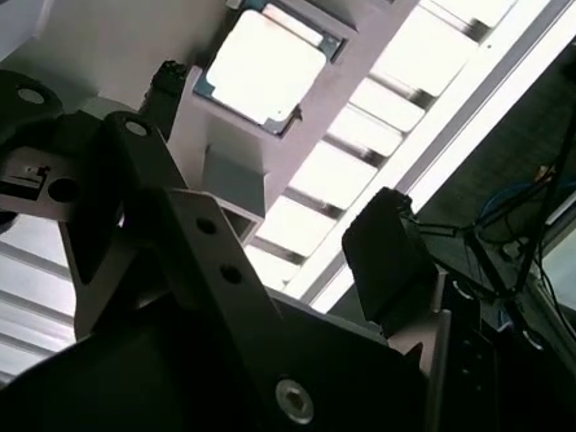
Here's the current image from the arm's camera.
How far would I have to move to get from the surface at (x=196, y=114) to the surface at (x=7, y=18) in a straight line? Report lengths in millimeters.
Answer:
approximately 98 mm
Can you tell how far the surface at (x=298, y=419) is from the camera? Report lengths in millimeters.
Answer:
approximately 64 mm
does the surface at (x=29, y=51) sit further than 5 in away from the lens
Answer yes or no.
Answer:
yes
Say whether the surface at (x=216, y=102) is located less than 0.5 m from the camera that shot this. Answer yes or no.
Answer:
yes
